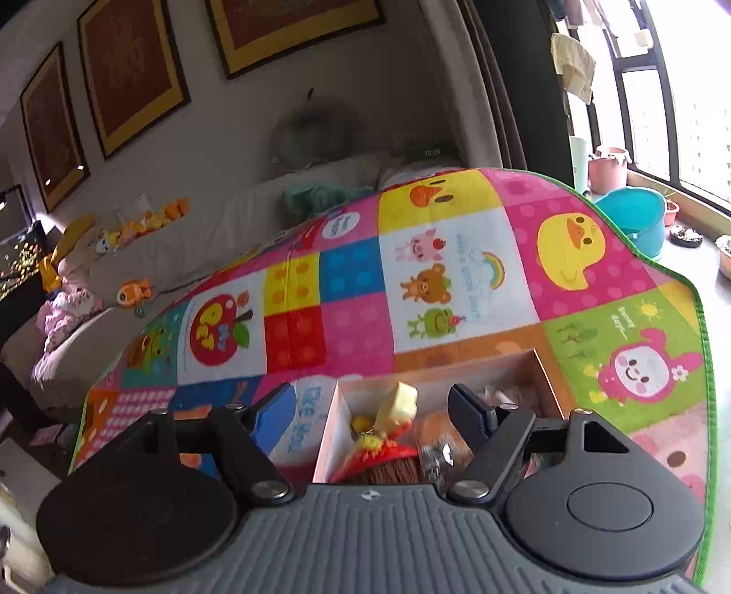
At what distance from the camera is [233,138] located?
1.251 metres

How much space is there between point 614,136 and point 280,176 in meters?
3.071

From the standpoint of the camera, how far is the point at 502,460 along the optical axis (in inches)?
2.56

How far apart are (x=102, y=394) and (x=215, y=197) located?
1.074 meters

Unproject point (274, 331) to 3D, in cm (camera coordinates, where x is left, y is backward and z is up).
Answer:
(14.9, -51.4, -3.6)

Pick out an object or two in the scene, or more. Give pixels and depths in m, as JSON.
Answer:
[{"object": "box", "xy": [336, 425], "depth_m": 0.298}, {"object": "grey sofa", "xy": [192, 238], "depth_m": 1.273}, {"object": "teal tub", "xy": [640, 220], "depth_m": 0.923}, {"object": "yellow block", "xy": [399, 407], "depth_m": 0.275}]

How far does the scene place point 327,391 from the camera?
0.423 m

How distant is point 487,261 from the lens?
458 millimetres

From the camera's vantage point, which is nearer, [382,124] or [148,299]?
[382,124]

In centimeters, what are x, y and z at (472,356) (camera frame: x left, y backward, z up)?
(-12.5, -40.4, -5.8)

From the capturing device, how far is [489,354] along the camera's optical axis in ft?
1.301

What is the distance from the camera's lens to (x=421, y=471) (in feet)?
0.776

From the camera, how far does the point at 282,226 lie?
3.790ft

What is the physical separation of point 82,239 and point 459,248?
82.18 inches

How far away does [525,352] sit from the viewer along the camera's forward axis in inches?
11.46

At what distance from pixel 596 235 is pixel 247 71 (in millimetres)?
1404

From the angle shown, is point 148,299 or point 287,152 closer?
point 287,152

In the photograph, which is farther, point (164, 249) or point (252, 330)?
point (164, 249)
